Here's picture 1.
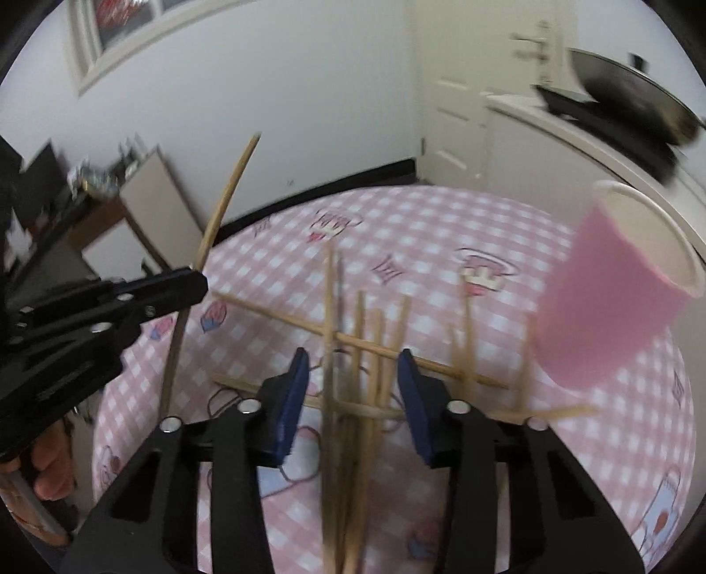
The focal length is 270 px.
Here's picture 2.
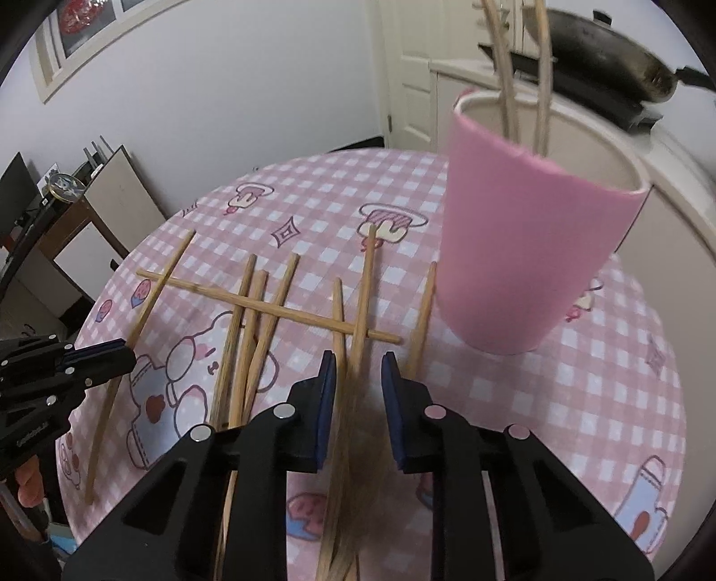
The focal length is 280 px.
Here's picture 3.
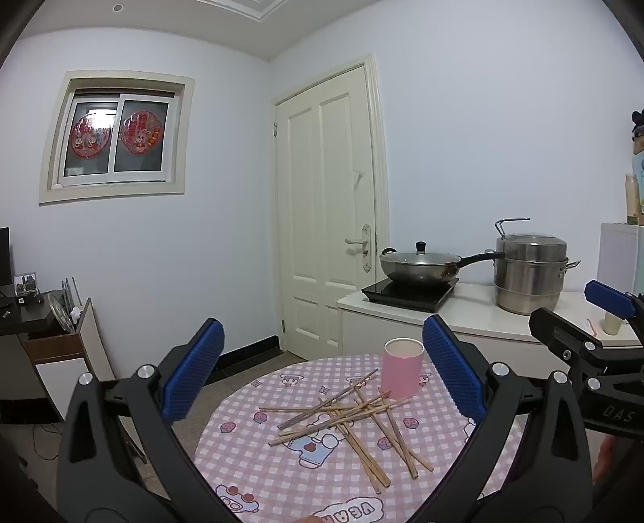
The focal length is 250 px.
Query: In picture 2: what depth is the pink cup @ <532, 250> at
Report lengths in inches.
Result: approximately 2.9 in
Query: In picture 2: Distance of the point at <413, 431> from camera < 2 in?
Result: no
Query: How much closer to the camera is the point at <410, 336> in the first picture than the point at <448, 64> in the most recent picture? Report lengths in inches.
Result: 27.4 in
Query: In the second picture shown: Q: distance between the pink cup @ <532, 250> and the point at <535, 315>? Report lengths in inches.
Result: approximately 1.6 in
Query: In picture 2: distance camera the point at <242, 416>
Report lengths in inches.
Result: approximately 5.1 in
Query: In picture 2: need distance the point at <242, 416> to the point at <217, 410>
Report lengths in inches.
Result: approximately 0.8 in
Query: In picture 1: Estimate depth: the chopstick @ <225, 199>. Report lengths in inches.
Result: approximately 5.4 in
